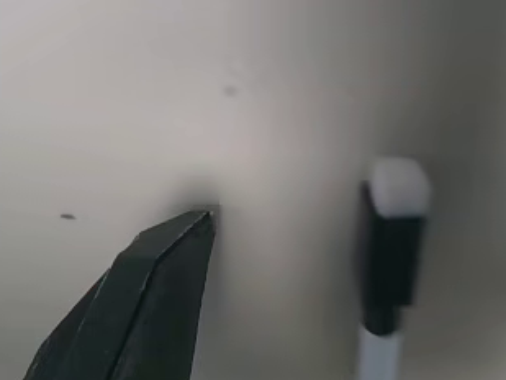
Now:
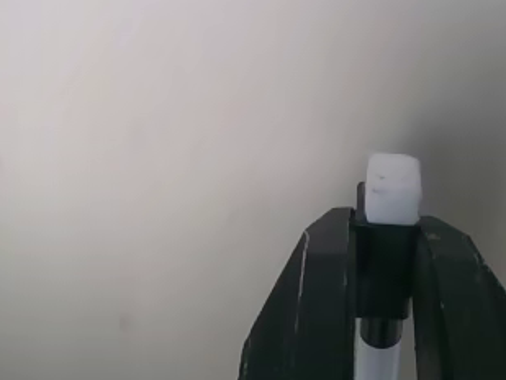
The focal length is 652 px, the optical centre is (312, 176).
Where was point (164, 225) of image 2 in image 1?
[136, 96]
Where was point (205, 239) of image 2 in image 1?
[198, 119]
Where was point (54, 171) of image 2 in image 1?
out of view
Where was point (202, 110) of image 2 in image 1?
out of view
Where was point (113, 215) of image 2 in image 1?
[58, 79]
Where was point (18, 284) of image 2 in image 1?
out of view
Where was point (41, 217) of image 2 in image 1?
out of view
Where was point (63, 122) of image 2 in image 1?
out of view
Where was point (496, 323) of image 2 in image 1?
on the gripper
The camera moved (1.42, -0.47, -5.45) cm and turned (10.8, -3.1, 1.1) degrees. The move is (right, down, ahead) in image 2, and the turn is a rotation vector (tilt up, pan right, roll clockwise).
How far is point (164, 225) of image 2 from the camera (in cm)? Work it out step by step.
In image 1: (136, 96)
Lens distortion: small
Corrected for the turn = (136, 96) rotated by (-10.8, 3.1, -1.1) degrees = (174, 223)
Parallax in x = 174 - 164 = 10 px
Pixels from centre = 174 - 312 = -138 px
Depth = (focal length * move right - pixels from centre * move ahead) / parallax = (652 * 1.42 - (-138) * (-5.45)) / 10 = (925.84 - 752.1) / 10 = 173.74 / 10 = 17.4 cm
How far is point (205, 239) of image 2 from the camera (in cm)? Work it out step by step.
In image 1: (198, 119)
Lens distortion: small
Corrected for the turn = (198, 119) rotated by (-10.8, 3.1, -1.1) degrees = (234, 244)
Parallax in x = 234 - 205 = 29 px
Pixels from centre = 234 - 312 = -78 px
Depth = (focal length * move right - pixels from centre * move ahead) / parallax = (652 * 1.42 - (-78) * (-5.45)) / 29 = (925.84 - 425.1) / 29 = 500.74 / 29 = 17.3 cm
